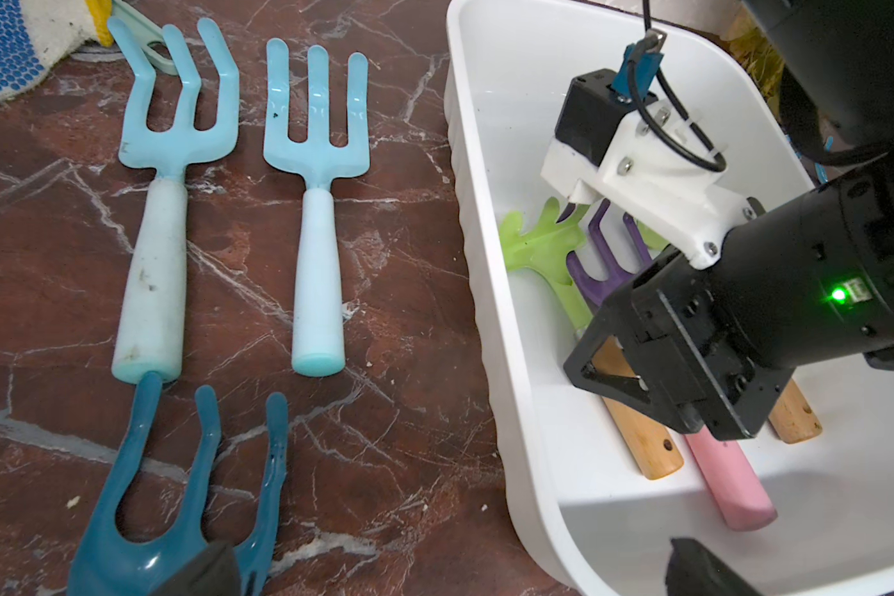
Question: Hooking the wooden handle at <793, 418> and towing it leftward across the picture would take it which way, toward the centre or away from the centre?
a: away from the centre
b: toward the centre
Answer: b

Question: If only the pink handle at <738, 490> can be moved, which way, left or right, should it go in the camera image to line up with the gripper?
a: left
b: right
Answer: a

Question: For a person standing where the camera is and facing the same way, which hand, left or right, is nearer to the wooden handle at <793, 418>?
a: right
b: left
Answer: a

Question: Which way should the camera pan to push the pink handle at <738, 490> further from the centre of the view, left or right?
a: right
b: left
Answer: b

